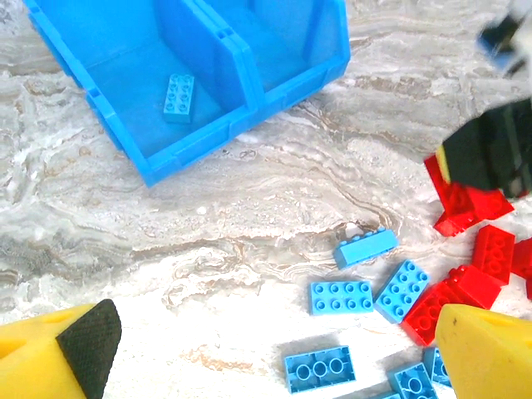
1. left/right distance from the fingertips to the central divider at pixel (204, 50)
left: 3.3 inches
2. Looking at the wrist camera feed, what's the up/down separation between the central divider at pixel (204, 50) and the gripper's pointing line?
up: 2.6 inches
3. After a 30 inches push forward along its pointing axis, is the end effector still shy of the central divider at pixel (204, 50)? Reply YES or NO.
NO
